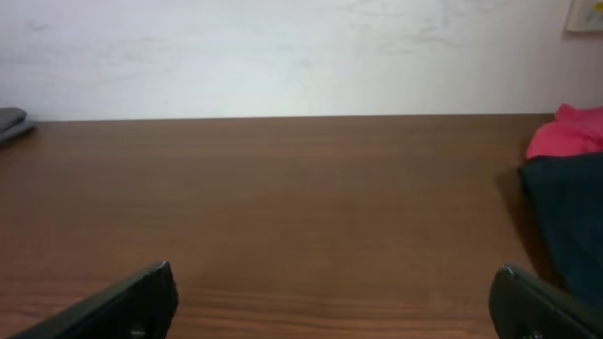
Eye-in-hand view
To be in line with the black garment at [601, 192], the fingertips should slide 0.290 m to the right.
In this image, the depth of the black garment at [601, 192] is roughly 0.367 m.
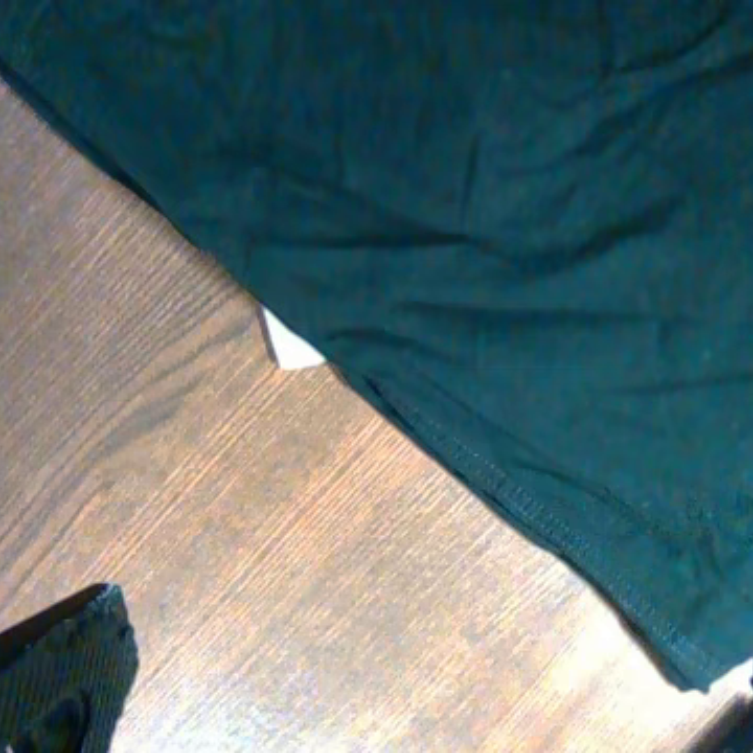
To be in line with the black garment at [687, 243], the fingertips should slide 0.107 m to the right.
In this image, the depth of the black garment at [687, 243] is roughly 0.306 m.
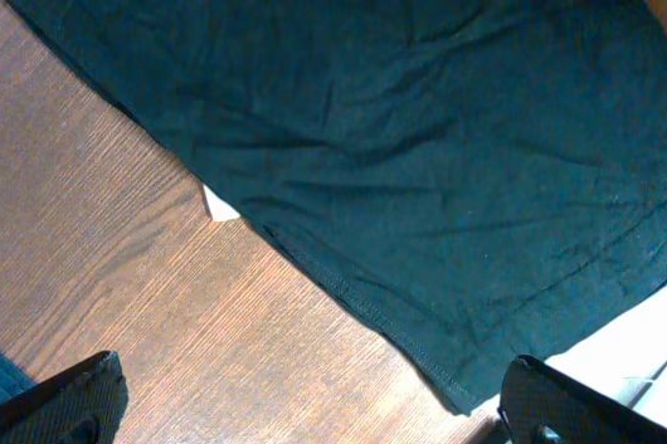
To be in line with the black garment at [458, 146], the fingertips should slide 0.108 m to the right.
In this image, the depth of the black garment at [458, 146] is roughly 0.306 m.
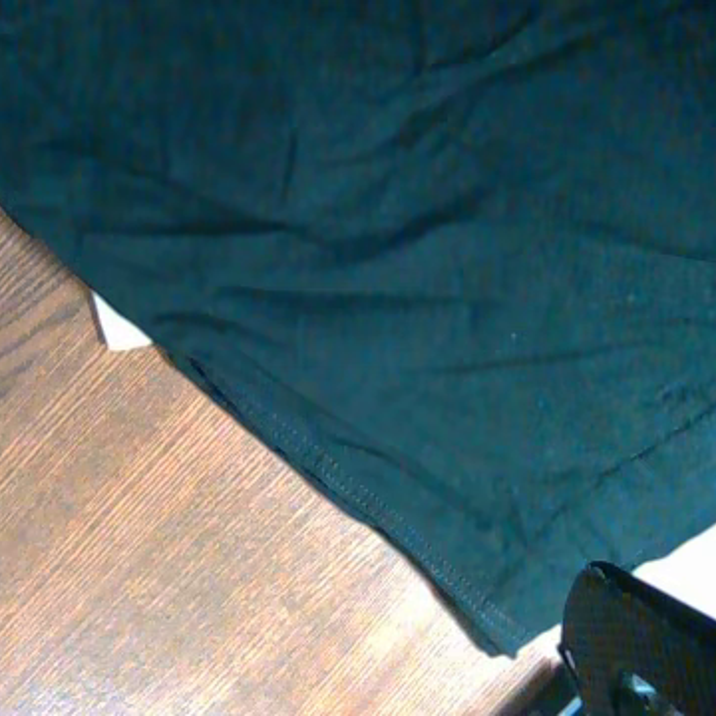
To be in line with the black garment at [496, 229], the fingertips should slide 0.107 m to the right.
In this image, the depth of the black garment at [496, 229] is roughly 0.306 m.
